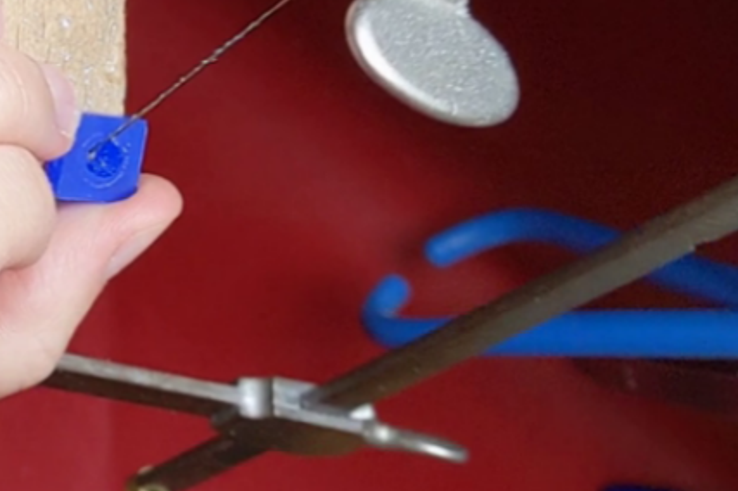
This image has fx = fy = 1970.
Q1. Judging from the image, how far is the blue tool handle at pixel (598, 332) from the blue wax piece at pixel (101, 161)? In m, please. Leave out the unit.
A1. 0.186

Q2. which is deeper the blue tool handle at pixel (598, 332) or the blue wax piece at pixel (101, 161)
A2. blue tool handle

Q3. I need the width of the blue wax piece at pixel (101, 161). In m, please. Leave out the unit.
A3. 0.012

